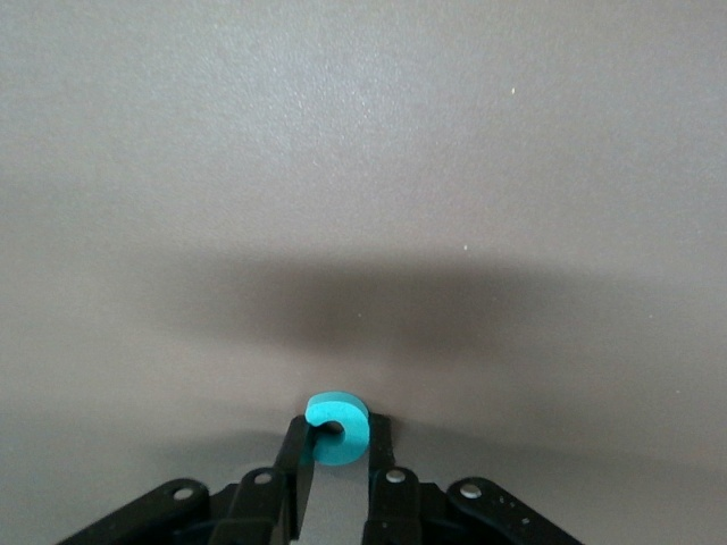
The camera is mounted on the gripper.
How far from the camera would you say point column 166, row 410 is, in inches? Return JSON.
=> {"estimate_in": 6.2}
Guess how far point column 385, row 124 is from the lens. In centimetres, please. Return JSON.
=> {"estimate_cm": 13.9}
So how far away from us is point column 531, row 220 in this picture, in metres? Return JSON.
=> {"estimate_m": 0.144}
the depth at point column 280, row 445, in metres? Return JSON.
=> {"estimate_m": 0.160}
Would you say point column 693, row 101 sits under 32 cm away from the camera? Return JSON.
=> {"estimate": true}
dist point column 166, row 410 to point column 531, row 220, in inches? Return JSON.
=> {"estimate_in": 5.6}
